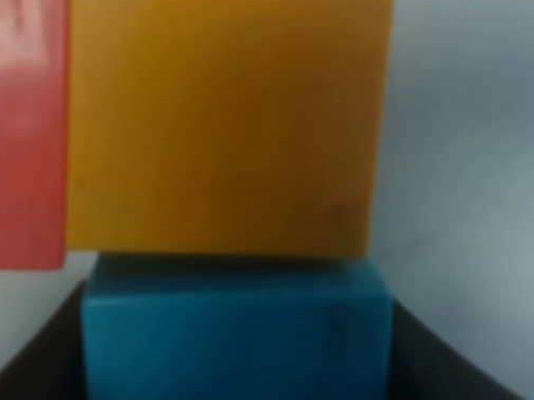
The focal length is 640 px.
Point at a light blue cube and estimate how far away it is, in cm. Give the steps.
Pixel: (236, 335)
Edges: (82, 327), (391, 327)
Apparent span = 391 − 82 = 309 px
Real span ≈ 4.4 cm
Depth = focal length × real span / apparent span = 640 × 4.4 / 309 = 9.1 cm
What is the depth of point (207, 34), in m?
0.079
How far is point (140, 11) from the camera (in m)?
0.078
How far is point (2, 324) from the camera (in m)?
0.099
